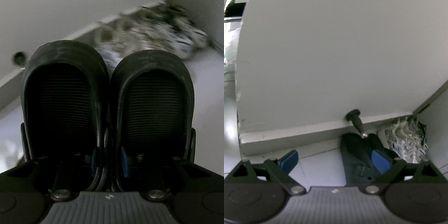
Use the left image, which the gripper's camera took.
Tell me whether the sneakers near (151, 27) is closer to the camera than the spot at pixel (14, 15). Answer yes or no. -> no
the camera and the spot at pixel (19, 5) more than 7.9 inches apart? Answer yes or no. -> yes
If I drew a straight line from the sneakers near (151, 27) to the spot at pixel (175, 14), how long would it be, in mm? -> 131 millimeters
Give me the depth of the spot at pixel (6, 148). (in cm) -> 38.8 centimeters
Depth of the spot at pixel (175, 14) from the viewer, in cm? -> 47.7 centimeters
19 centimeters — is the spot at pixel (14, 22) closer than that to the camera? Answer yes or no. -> no
